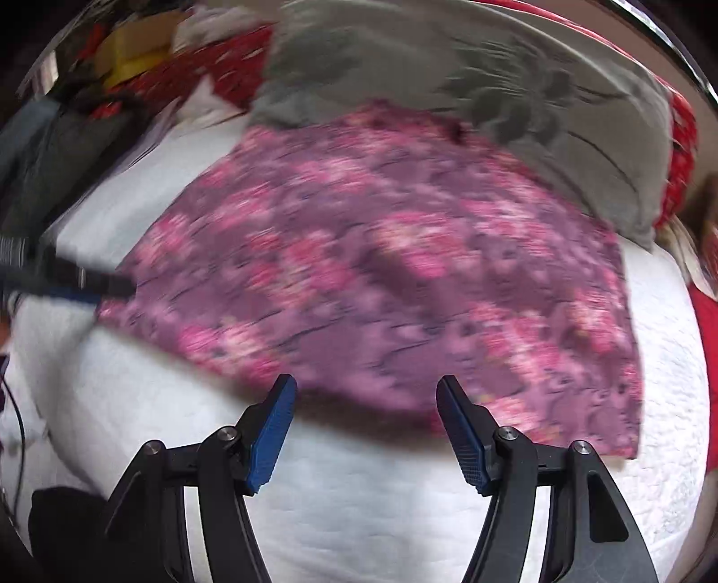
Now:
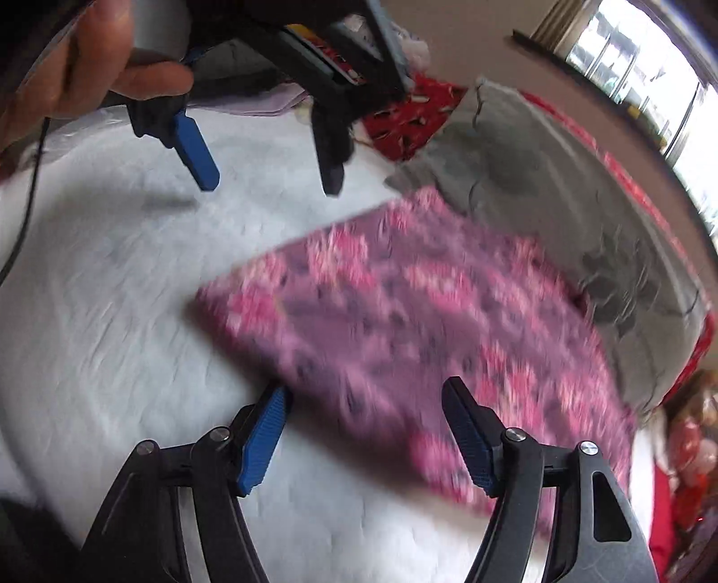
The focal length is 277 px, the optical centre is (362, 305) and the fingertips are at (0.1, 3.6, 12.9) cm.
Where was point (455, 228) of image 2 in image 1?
[278, 146]
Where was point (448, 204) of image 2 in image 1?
[280, 127]
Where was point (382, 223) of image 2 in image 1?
[197, 192]
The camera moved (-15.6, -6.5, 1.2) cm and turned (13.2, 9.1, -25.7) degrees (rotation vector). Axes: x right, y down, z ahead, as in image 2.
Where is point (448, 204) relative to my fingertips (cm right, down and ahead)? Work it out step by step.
Same point in image 1: (280, 127)
Lens distortion: large, but it mostly cancels out here
Without the rotation = (280, 127) rotated by (-13.2, -9.1, 25.7) degrees = (311, 176)
Parallax in x = 311 − 448 = -137 px
Pixels from centre = 311 − 362 = -51 px
Depth = (focal length × move right − pixels from centre × move ahead) ÷ parallax = (277 × (-15.6) − (-51) × 1.2) ÷ (-137) = (-4321.2 − (-61.2)) ÷ (-137) = -4260 ÷ (-137) = 31.1 cm
Right of the camera ≈ 10.5 cm
Down from the camera ≈ -12.4 cm
From the fingertips = (right, down, depth) − fingertips = (10.5, -12.4, 31.1) − (0.1, 3.6, 12.9) = (10.4, -16.0, 18.2) cm
If I closed now, would that point be between the fingertips? no
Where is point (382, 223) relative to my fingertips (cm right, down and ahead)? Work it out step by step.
Same point in image 1: (197, 192)
Lens distortion: too large to triangulate
Depth ≈ 20.7 cm
Right of the camera ≈ 1.5 cm
Down from the camera ≈ -6.4 cm
From the fingertips = (right, down, depth) − fingertips = (1.5, -6.4, 20.7) − (0.1, 3.6, 12.9) = (1.4, -10.0, 7.8) cm
If I closed now, would that point be between the fingertips? no
